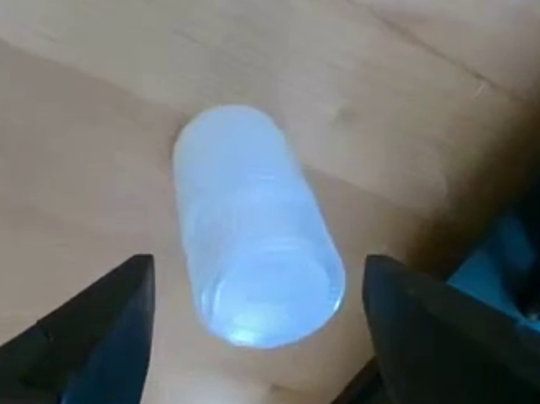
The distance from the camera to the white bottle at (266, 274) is 10.9 cm.
